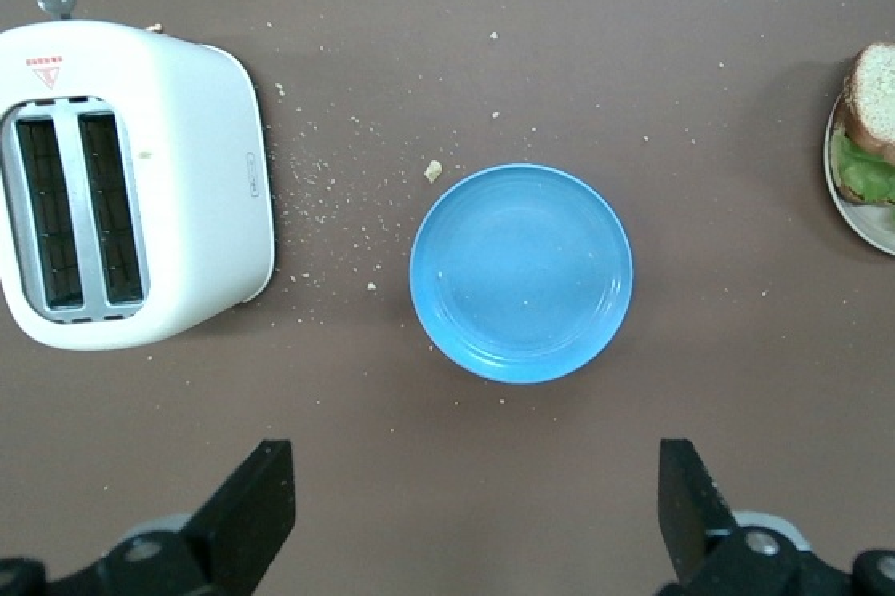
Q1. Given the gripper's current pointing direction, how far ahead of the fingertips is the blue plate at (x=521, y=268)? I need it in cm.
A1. Around 40.4 cm forward.

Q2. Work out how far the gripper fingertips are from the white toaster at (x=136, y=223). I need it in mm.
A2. Approximately 349 mm.

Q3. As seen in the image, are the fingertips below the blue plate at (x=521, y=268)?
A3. Yes.

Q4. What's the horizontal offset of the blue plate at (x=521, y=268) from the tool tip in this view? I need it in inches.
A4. 0.5 in right or so.

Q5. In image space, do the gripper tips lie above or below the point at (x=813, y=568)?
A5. In the image, the gripper tips are above the point at (x=813, y=568).

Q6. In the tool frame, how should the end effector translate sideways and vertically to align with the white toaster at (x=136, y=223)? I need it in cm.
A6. Move the gripper 24.3 cm left and 3.7 cm up.

